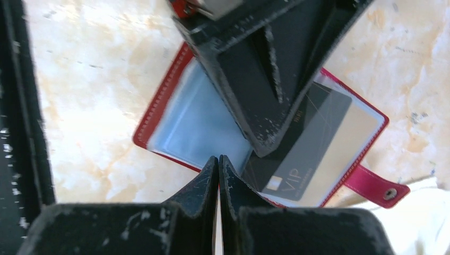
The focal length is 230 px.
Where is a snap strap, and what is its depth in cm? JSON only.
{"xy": [379, 188], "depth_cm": 17.3}
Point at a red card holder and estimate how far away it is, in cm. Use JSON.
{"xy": [197, 124], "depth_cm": 14.5}
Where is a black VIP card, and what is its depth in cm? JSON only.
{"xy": [313, 148], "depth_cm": 16.5}
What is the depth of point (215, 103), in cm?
14.4
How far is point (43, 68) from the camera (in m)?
0.13
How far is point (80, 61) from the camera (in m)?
0.13
